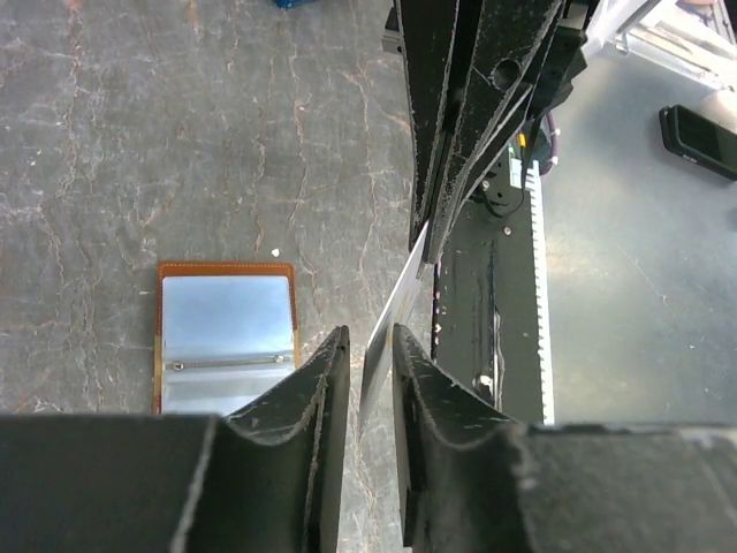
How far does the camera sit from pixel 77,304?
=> 31.9 cm
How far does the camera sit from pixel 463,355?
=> 41.3 cm
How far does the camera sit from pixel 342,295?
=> 39.4 cm
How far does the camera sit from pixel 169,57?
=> 41.3 cm
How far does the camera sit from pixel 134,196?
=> 35.9 cm
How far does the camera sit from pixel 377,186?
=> 44.6 cm
